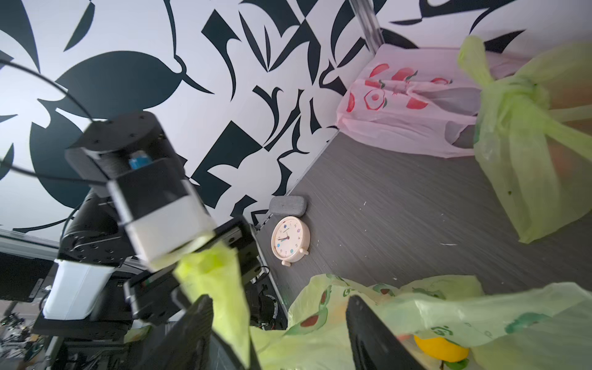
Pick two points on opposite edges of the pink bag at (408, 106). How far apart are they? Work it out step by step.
True size: about 26.9 cm
Opposite edges: (403, 152), (415, 49)
Apparent size = sqrt((415 - 403)^2 + (152 - 49)^2) = 104 px
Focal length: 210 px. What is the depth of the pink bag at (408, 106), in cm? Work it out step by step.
Depth = focal length * true size / apparent size = 210 * 26.9 / 104 = 54.3 cm
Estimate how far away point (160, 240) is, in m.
0.096
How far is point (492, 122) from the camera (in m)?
0.294
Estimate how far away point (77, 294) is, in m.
0.251
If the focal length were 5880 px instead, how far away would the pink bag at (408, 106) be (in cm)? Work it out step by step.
Depth = focal length * true size / apparent size = 5880 * 26.9 / 104 = 1520.9 cm
